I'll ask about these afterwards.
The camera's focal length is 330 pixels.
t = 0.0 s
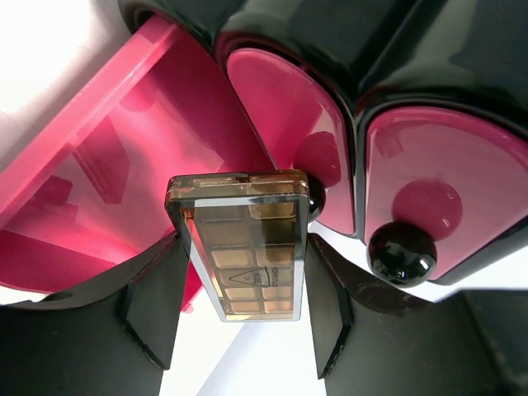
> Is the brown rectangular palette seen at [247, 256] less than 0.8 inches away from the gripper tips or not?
Yes
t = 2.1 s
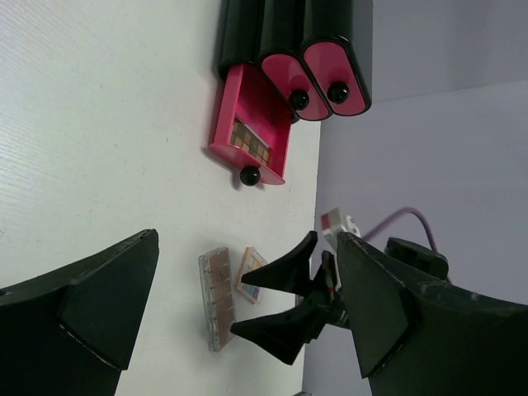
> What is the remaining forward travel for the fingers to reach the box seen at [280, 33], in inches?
13 inches forward.
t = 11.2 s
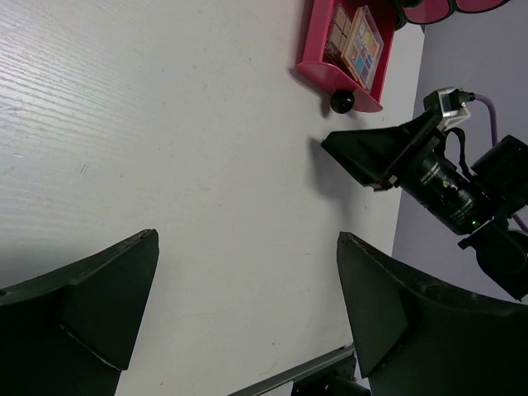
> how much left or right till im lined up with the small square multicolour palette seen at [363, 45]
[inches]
It's 5 inches to the right.
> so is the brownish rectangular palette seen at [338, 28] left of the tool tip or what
No
